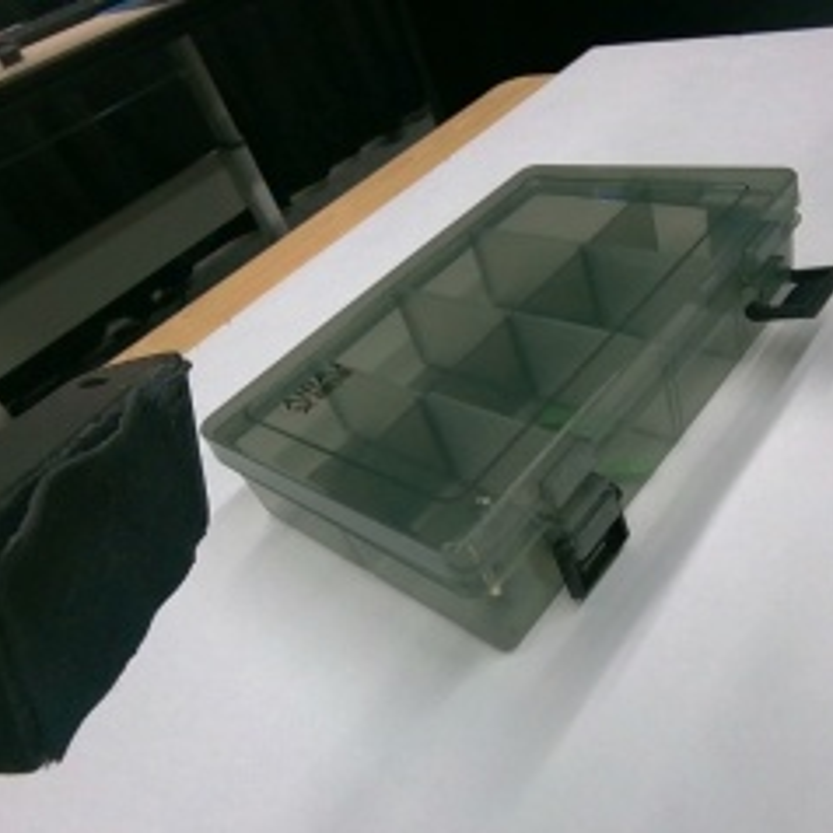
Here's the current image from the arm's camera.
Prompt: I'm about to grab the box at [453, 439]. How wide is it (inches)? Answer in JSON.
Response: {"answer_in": 8.1}

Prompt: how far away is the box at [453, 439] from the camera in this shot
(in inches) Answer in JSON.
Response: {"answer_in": 10.0}

